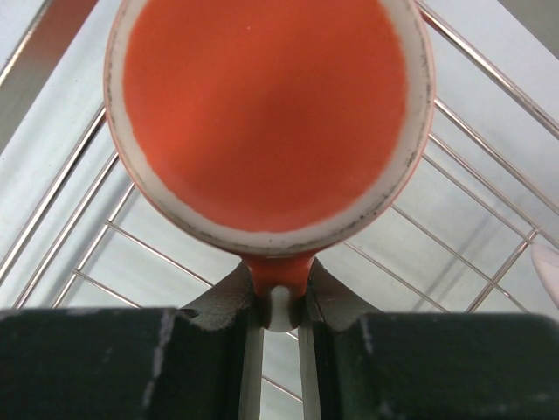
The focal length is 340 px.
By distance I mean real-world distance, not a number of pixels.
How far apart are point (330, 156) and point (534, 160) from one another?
8.07 inches

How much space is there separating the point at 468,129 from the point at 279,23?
0.18 metres

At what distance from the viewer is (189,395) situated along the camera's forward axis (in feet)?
0.14

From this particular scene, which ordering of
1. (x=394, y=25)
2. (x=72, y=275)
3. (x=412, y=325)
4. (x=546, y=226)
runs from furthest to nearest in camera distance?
(x=546, y=226) → (x=72, y=275) → (x=394, y=25) → (x=412, y=325)

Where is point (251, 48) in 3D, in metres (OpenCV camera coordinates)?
(-0.006, -0.031, 0.066)

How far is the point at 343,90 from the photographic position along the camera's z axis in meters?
0.07

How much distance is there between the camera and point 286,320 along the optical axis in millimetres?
105

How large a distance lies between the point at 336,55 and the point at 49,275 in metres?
0.20

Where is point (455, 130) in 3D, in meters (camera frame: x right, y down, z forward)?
(0.102, -0.047, 0.202)

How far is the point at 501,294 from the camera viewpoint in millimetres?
227

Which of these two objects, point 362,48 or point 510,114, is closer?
point 362,48

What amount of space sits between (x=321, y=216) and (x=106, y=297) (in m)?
0.18

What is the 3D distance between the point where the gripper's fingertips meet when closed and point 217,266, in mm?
69

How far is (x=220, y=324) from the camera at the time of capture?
0.210 ft

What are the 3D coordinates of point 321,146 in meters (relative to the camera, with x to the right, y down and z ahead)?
(0.008, -0.013, 0.068)

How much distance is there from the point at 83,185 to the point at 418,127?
7.01 inches

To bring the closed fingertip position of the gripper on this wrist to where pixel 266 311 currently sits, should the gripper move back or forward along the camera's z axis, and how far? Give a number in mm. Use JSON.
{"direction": "back", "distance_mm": 48}

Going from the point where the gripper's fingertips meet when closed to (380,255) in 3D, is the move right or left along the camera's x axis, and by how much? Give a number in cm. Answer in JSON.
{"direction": "right", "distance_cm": 6.1}

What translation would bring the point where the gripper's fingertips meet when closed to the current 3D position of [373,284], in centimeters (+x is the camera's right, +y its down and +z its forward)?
(5.8, 3.0, 6.6)

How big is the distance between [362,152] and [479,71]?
6.88 inches

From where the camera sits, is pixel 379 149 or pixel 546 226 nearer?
pixel 379 149

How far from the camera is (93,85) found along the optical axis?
0.17 m

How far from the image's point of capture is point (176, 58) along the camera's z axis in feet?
0.22

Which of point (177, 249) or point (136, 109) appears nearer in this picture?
point (136, 109)

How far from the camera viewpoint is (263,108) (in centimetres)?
6.7

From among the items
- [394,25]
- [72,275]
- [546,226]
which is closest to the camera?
[394,25]

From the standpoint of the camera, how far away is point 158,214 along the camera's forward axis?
0.639ft
